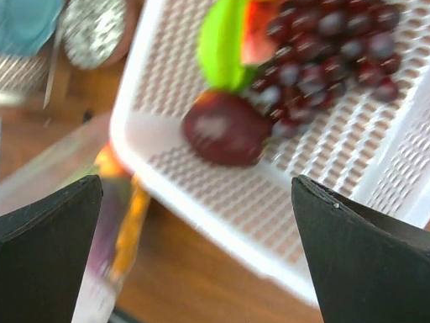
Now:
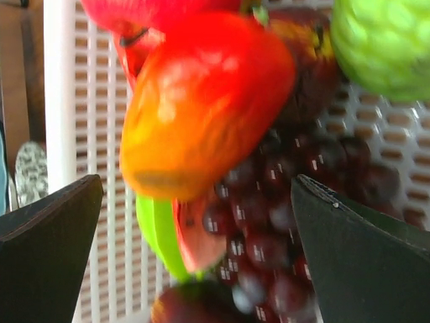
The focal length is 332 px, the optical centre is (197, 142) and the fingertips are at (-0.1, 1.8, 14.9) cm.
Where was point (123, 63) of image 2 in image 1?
out of view
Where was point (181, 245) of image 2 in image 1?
[246, 42]
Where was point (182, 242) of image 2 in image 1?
[248, 40]
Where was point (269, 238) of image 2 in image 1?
[313, 39]
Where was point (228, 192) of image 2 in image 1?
[291, 10]
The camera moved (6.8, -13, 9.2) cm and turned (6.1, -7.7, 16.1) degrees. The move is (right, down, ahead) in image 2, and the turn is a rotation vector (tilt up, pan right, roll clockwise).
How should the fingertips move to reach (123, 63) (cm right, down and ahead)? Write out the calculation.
Same point in image 1: out of view, so can't triangulate
Estimated depth ≈ 18.8 cm
Right of the camera = (x − centre x) × depth ÷ focal length = (123 − 197) × 18.8 ÷ 332 = -4.2 cm
Down from the camera = (y − centre y) × depth ÷ focal length = (63 − 142) × 18.8 ÷ 332 = -4.5 cm
From the fingertips = (right, down, depth) − fingertips = (-4.2, -4.5, 18.8) − (-0.1, 1.8, 14.9) = (-4.1, -6.3, 3.9) cm
Is that point where the fingertips would close? no
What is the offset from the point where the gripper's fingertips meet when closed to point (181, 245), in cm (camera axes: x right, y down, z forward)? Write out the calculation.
Same point in image 1: (246, 42)
Lens distortion: small
With the camera's turn undone = (246, 42) rotated by (-6.1, 7.7, -16.1) degrees = (265, 62)
Disparity in y = 62 − 245 = -183 px
Pixels from centre = 62 − 142 = -80 px
Depth = (focal length × move down − pixels from centre × move ahead) ÷ disparity = (332 × (-13) − (-80) × 9.2) ÷ (-183) = (-4316 − (-736)) ÷ (-183) = -3580 ÷ (-183) = 19.6 cm
Right of the camera = (x − centre x) × depth ÷ focal length = (181 − 197) × 19.6 ÷ 332 = -0.9 cm
Down from the camera = (y − centre y) × depth ÷ focal length = (245 − 142) × 19.6 ÷ 332 = 6.1 cm
From the fingertips = (right, down, depth) − fingertips = (-0.9, 6.1, 19.6) − (-0.1, 1.8, 14.9) = (-0.8, 4.3, 4.7) cm
Is that point where the fingertips would close? no
